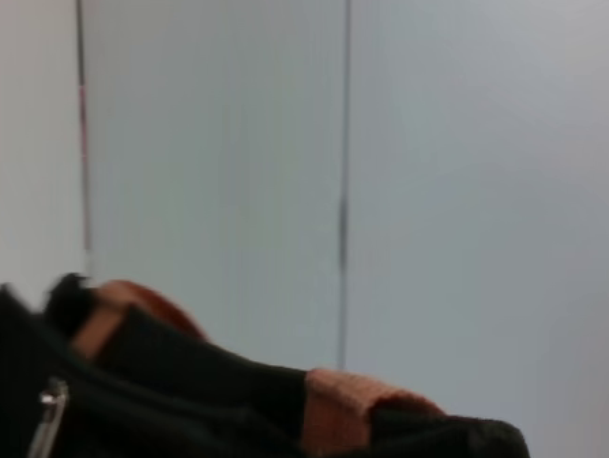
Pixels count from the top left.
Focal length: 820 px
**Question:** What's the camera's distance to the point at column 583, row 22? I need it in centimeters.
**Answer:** Roughly 43.2 cm

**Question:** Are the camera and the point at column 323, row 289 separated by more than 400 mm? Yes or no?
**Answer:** Yes

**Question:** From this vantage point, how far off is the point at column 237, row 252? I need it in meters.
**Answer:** Roughly 0.690 m

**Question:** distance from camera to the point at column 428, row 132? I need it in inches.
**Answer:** Roughly 20.5 in

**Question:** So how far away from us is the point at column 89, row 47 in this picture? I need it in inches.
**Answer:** Roughly 33.8 in

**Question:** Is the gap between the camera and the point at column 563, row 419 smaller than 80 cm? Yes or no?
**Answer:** Yes

